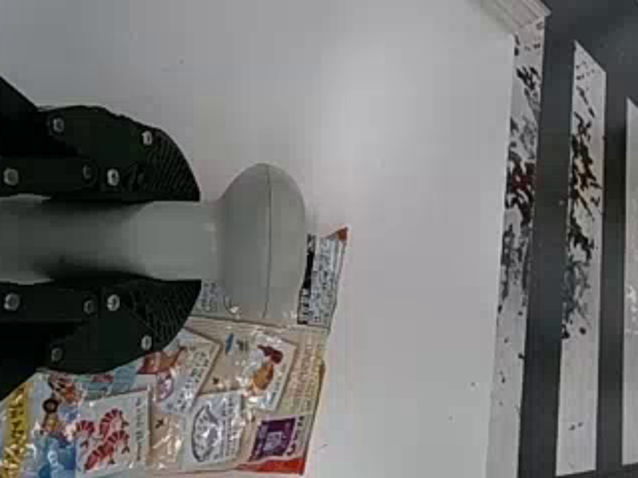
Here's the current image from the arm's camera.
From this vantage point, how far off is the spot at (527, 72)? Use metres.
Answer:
I'd estimate 2.0 m.
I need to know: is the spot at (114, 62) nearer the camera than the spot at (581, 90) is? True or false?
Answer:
True.
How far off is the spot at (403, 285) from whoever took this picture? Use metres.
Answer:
About 0.4 m.
